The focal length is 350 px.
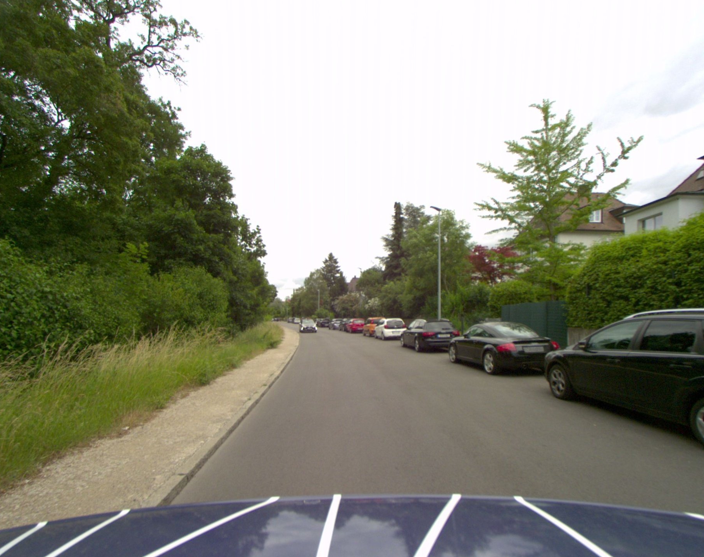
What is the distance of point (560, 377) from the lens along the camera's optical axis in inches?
242

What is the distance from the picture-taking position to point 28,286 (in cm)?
524

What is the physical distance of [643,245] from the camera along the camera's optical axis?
945 centimetres

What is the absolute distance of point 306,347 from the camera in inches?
772

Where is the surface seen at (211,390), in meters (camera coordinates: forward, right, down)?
(7.70, -3.22, 2.56)

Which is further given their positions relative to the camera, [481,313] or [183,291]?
[481,313]

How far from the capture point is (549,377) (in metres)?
6.46

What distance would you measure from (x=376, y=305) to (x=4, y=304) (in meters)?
36.2

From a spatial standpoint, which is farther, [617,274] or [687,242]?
[617,274]

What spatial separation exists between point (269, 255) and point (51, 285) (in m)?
40.3

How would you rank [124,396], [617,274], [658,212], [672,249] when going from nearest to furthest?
[124,396] < [672,249] < [617,274] < [658,212]

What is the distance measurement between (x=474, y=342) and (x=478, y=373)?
2.97ft

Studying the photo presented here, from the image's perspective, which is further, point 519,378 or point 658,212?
point 658,212

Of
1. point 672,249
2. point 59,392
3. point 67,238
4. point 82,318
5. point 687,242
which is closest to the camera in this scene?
point 59,392

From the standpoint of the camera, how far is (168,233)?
1639 cm

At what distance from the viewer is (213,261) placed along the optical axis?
18.1 m

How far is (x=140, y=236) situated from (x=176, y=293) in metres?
9.38

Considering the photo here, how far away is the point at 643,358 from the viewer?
4.59 metres

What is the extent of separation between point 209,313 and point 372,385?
764 cm

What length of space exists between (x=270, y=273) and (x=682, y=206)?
3313cm

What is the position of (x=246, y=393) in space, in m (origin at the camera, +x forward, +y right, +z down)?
(7.57, -2.36, 2.58)

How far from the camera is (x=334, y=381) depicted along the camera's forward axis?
9154 millimetres

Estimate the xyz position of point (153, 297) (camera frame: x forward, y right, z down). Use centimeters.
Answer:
(1035, -595, 58)
